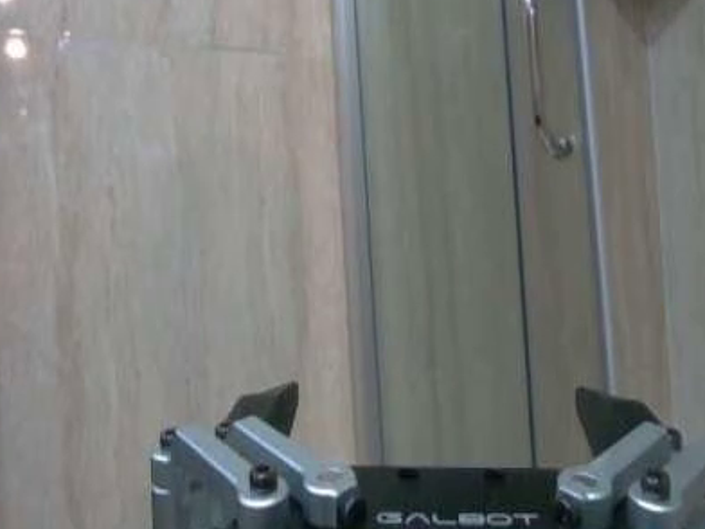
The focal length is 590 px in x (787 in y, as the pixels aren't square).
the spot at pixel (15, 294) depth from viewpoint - 812 mm.
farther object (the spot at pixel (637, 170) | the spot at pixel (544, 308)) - The spot at pixel (637, 170).
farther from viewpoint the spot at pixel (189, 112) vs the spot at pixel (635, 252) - The spot at pixel (635, 252).
